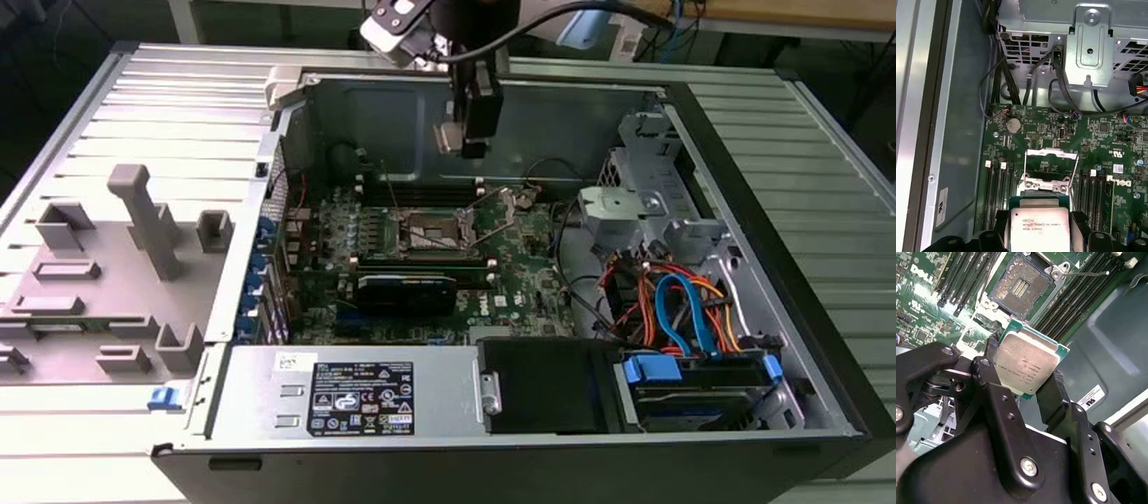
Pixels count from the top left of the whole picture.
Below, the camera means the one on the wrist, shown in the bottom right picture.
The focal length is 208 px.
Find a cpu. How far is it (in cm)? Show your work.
Location: (1030, 357)
Edges: (998, 346), (1050, 376)
Size in pixels = √((1050 - 998)² + (376 - 346)²) = 60 px
Physical size ≈ 4.3 cm
Distance from the camera = focal length × physical size / size in pixels = 208 × 4.3 / 60 = 14.9 cm
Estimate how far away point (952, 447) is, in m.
0.06
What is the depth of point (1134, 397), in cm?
15.0
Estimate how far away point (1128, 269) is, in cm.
22.4
